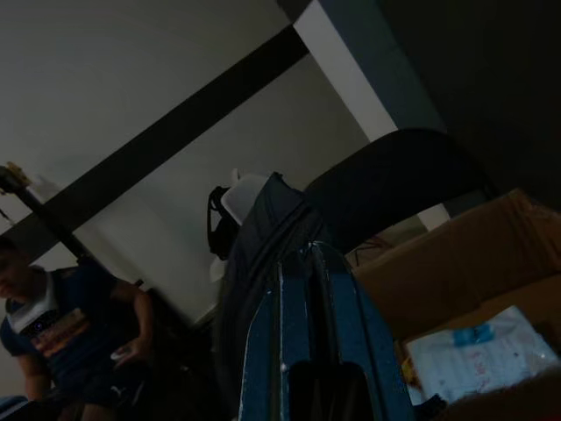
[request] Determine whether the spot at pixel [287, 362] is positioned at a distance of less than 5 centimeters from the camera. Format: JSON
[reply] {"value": false}
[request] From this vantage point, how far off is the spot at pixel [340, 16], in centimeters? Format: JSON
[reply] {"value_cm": 77.3}
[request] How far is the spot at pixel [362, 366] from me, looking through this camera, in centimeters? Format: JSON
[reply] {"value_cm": 6.5}
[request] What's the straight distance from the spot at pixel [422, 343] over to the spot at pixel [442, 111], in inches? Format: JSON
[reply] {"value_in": 22.6}
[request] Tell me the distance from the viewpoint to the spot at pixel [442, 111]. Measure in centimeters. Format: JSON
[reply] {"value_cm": 84.4}
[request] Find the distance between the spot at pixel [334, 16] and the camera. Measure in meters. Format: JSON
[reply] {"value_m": 0.772}
